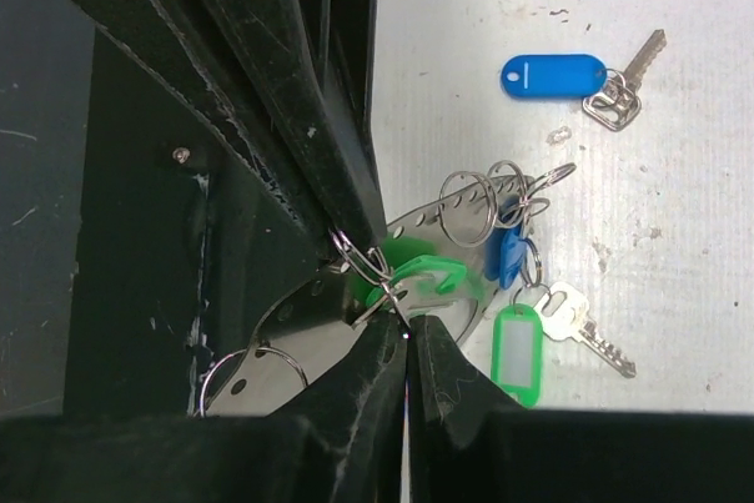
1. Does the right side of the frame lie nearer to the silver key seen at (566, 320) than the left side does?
yes
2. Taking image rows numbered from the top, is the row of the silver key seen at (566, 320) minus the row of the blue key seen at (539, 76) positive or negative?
positive
